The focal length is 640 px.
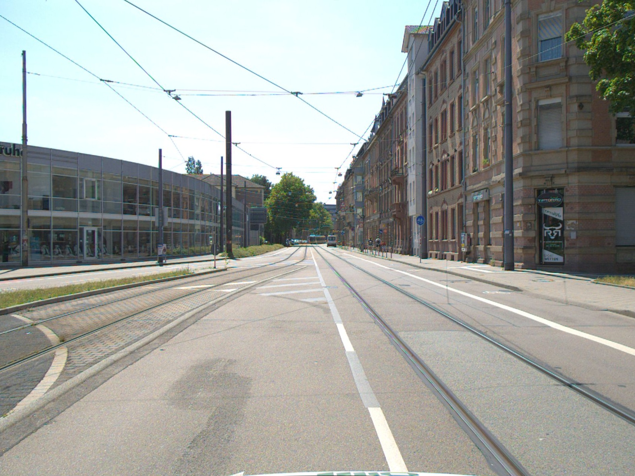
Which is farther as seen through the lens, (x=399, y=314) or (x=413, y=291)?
(x=413, y=291)

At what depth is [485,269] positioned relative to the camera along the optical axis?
2830 cm

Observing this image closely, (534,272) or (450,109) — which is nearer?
(534,272)

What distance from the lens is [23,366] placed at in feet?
26.4

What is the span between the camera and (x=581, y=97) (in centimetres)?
2608

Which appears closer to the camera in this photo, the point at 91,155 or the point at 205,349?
the point at 205,349

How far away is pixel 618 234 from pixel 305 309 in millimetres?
17978

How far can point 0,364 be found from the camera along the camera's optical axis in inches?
318

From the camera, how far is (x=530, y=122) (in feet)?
90.3

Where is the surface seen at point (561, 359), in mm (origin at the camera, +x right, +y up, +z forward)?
(3143, -1500, 8186)

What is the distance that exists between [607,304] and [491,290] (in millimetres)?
4903

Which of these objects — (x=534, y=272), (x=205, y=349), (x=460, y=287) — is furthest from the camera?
(x=534, y=272)

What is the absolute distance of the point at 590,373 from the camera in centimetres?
735

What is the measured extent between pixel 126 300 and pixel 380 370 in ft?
35.4

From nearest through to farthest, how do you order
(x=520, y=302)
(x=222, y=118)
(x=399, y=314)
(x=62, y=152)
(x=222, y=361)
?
(x=222, y=361)
(x=399, y=314)
(x=520, y=302)
(x=62, y=152)
(x=222, y=118)

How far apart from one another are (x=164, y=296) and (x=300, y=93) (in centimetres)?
666

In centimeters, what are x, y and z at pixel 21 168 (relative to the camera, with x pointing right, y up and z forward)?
(-1829, 409, 4006)

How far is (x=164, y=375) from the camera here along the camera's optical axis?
23.9 ft

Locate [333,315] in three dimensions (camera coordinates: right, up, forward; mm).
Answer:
(337, -1496, 13050)

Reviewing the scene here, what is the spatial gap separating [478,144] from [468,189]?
293 centimetres

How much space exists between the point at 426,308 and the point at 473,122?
79.7ft

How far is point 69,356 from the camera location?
857 centimetres

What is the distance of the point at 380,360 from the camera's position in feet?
27.2
